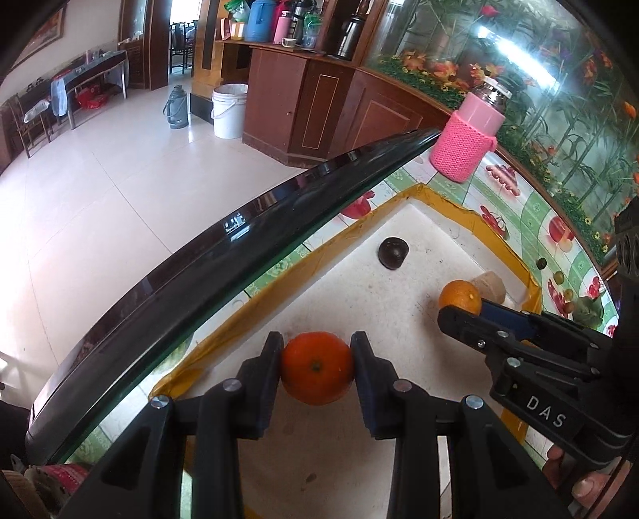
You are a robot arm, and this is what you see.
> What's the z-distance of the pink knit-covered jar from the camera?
Around 25.9 cm.
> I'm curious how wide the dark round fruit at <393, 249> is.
Around 2.2 cm.
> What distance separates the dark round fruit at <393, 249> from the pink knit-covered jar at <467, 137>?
Around 24.5 cm.
